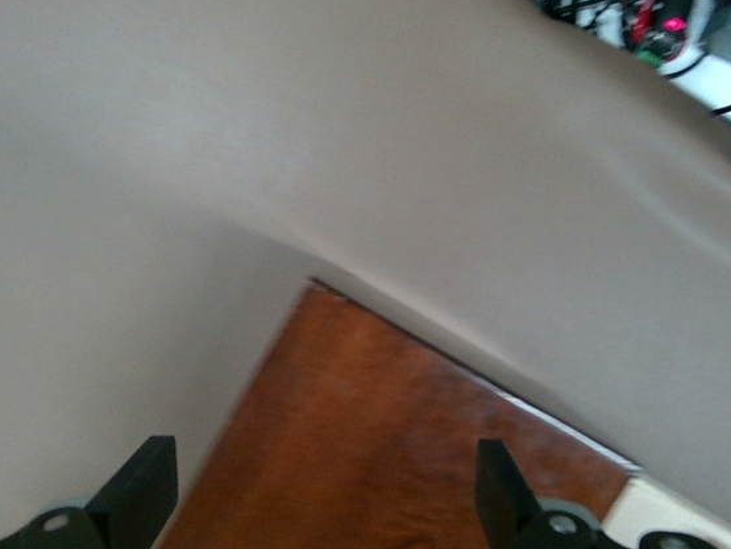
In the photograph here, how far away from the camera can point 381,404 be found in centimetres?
34.6

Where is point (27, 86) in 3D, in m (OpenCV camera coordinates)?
(-0.365, -0.203, 0.540)

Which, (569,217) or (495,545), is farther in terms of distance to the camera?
(569,217)

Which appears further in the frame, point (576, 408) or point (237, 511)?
point (576, 408)

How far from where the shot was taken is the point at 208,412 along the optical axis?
0.560 metres

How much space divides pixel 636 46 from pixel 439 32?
0.658 ft

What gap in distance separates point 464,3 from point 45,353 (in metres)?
0.593

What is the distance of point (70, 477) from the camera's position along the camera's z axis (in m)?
0.563

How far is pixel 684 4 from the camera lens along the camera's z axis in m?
0.486

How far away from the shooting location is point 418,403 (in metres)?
0.345

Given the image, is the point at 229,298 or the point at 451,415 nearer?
the point at 451,415

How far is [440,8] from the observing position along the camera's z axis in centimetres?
54.0

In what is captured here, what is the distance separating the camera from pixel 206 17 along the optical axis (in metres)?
0.538

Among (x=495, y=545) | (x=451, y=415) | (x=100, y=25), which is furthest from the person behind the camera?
(x=100, y=25)

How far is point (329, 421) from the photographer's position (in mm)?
346

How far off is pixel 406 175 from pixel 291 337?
27.0cm

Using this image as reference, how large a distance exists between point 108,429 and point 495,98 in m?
0.558

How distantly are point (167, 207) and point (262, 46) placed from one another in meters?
0.200

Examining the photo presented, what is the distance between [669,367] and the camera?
0.562m

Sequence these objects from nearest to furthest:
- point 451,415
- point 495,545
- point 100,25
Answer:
point 495,545 → point 451,415 → point 100,25

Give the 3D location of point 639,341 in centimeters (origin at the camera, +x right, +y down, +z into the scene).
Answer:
(30.0, 7.4, 56.0)

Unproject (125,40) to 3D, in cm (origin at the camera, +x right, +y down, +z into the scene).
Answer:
(-25.7, -25.1, 53.9)

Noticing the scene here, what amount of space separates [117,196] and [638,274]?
0.571m
